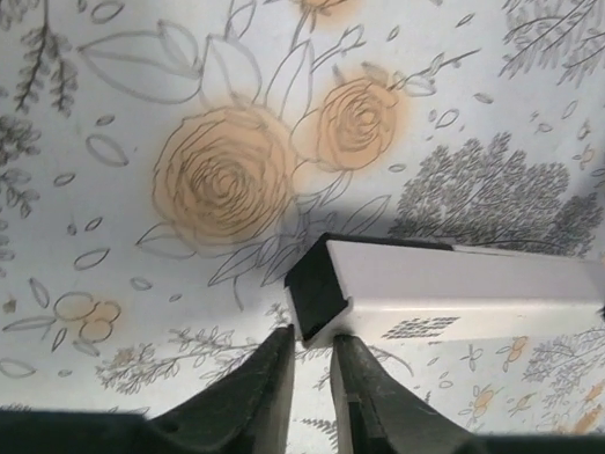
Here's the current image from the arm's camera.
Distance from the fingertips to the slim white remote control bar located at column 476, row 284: 55 millimetres.
